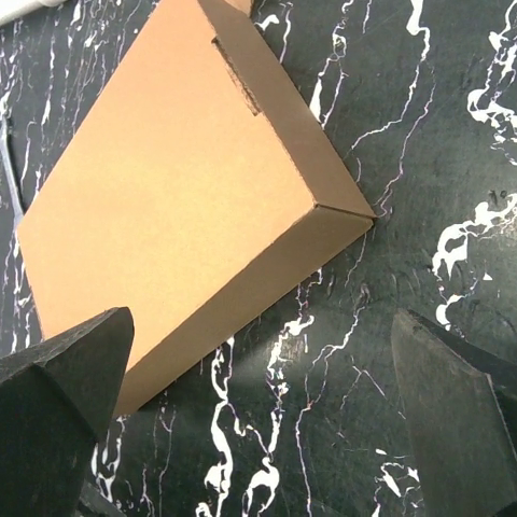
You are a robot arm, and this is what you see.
Can you confirm the cardboard at (197, 205) lies to the right of the end effector? (Y/N) -> N
In the direction the gripper is pointing, how far off is the cardboard at (197, 205)? I need it in inches. Roughly is fine. Tell me briefly. -> About 4 inches.
